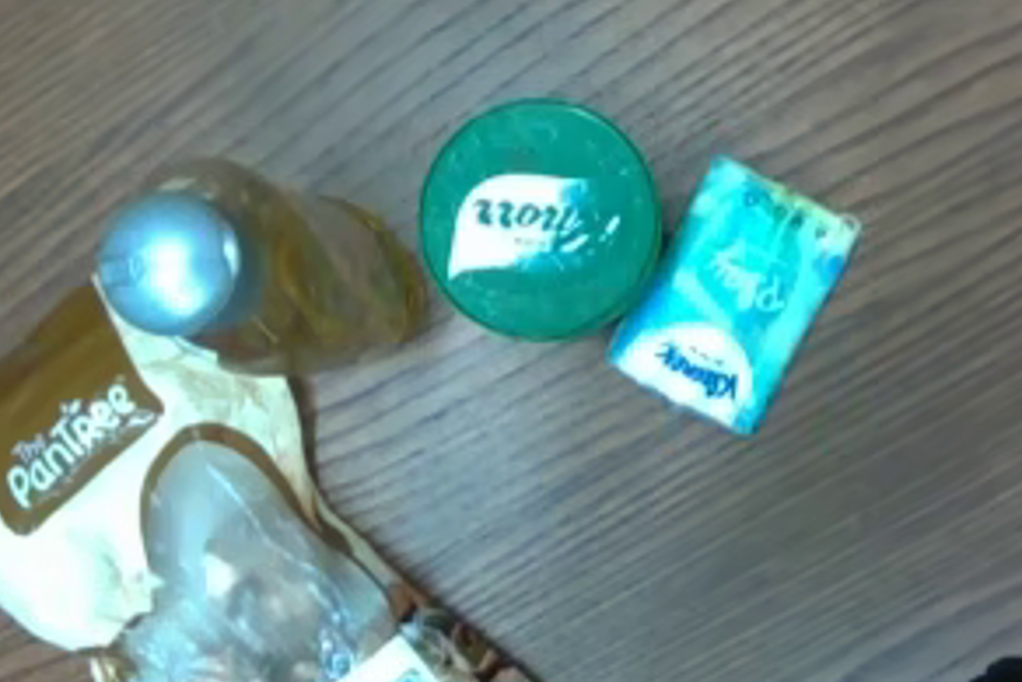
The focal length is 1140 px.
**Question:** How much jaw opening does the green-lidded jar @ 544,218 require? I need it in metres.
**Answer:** 0.063 metres.

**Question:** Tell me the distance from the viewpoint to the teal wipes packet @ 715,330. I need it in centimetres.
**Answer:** 35.1 centimetres.

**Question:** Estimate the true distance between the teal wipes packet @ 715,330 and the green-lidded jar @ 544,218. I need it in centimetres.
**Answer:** 8.5 centimetres.

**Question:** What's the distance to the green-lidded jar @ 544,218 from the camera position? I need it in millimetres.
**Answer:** 299 millimetres.

